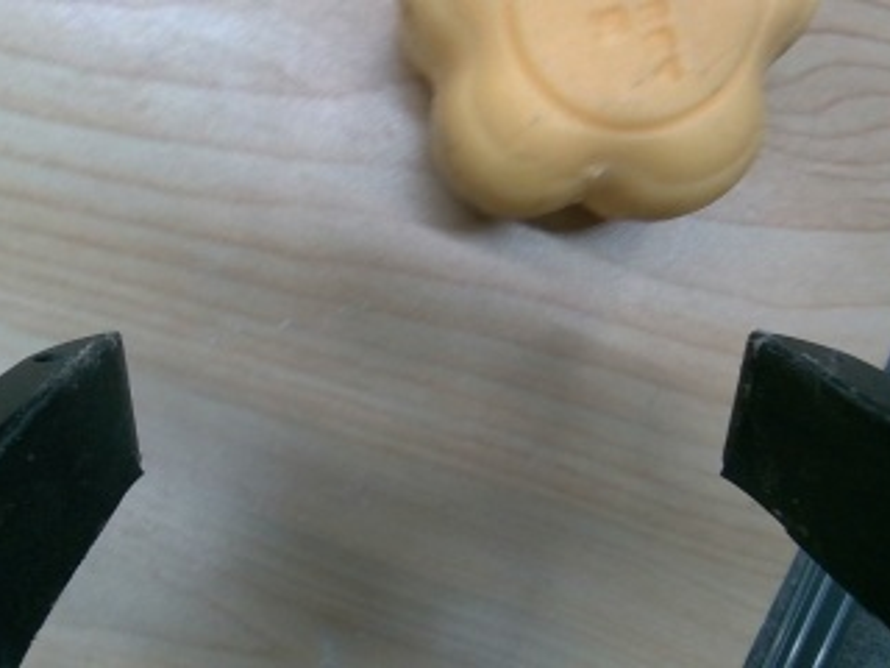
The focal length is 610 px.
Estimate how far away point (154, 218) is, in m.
0.12
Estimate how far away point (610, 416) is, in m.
0.13
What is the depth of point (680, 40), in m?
0.09
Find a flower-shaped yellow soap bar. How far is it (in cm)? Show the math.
Position in the image: (599, 90)
Edges: (435, 108), (760, 108)
Size in the image = 760 - 435 = 325 px
True size ≈ 4.8 cm
Distance from the camera = focal length · true size / size in the image = 610 · 4.8 / 325 = 9.0 cm
